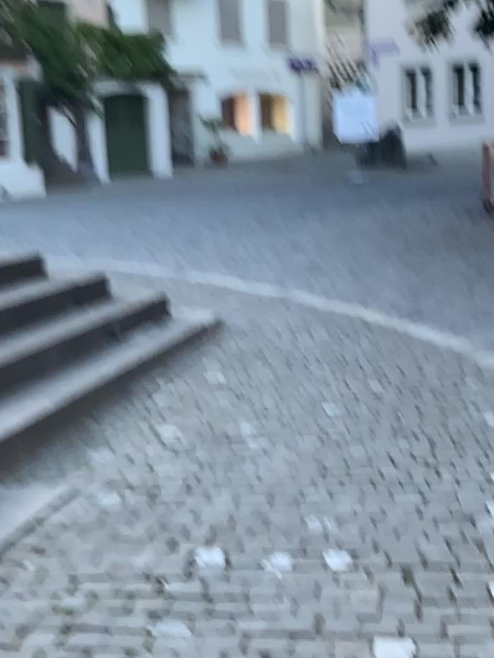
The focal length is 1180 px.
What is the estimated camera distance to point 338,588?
3.17m

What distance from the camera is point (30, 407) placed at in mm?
4739

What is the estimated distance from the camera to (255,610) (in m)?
3.05

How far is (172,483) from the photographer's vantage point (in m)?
4.12

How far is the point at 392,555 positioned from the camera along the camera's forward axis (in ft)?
11.1

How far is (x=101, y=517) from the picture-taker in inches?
150
